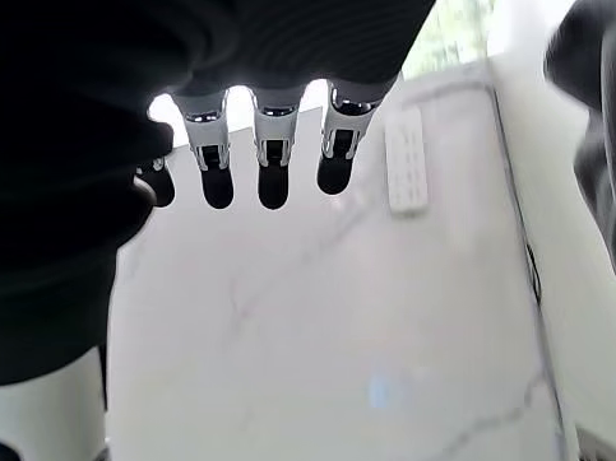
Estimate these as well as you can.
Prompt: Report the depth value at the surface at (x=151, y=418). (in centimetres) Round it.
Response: Close to 67 centimetres.

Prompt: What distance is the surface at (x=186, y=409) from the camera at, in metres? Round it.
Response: 0.67 metres or so.

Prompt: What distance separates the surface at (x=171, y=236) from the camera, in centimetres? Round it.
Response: Roughly 74 centimetres.

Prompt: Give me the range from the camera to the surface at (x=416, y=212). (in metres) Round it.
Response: About 0.67 metres from the camera.

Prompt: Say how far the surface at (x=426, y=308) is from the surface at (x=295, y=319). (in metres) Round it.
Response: Best guess: 0.21 metres.

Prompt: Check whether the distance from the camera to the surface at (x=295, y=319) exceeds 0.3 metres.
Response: yes

